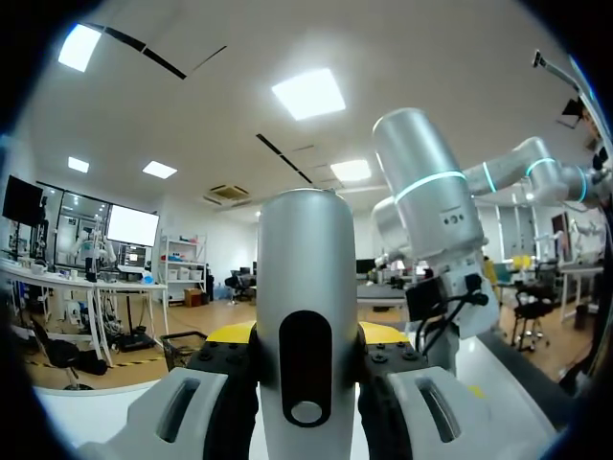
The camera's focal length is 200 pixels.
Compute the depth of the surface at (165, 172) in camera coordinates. 294.2 centimeters
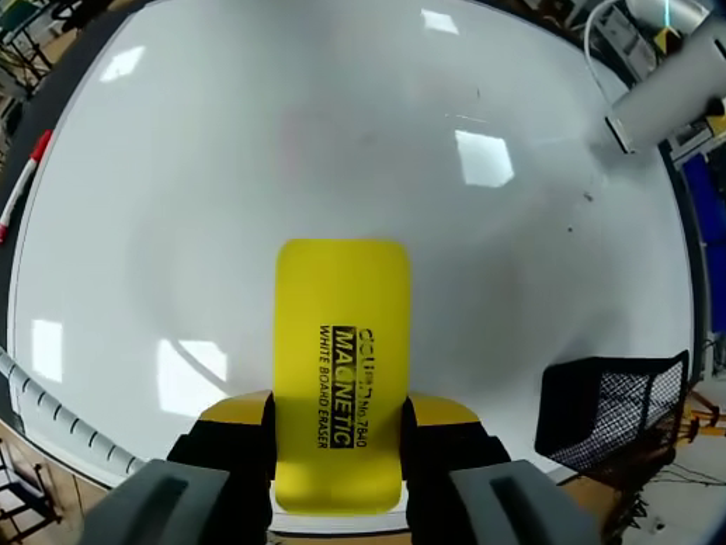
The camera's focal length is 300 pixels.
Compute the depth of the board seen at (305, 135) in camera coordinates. 19.0 centimeters
